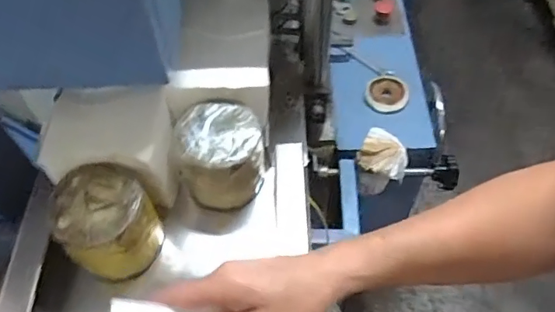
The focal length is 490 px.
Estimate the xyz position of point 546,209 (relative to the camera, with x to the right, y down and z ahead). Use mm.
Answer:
(209, 41, 381)

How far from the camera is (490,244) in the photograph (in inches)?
15.11

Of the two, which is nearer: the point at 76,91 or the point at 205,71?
the point at 76,91

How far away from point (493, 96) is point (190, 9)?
164.8 cm

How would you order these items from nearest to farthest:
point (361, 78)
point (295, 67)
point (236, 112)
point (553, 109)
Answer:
1. point (236, 112)
2. point (295, 67)
3. point (361, 78)
4. point (553, 109)

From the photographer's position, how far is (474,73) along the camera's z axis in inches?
76.71

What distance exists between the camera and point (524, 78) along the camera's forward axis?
188.7 cm

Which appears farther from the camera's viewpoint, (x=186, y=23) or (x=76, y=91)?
(x=186, y=23)

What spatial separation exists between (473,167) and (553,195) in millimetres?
1665

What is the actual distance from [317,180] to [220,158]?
319 mm

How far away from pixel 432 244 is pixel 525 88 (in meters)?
1.756

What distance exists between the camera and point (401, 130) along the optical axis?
0.834 metres

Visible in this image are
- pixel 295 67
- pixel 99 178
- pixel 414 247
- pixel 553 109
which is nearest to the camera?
pixel 414 247

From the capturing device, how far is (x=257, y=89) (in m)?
0.547

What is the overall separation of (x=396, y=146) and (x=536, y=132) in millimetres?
1388

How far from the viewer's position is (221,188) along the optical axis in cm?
55.2

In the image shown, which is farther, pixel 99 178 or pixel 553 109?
pixel 553 109

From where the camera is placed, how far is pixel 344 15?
981 mm

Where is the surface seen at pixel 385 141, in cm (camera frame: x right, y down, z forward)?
(17.3, -2.3, 78.8)

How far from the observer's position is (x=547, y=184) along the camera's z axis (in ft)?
1.307

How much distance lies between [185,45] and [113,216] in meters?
0.208

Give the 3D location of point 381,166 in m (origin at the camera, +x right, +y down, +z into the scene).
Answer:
(0.164, 0.017, 0.776)

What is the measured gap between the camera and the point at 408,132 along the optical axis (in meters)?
0.829
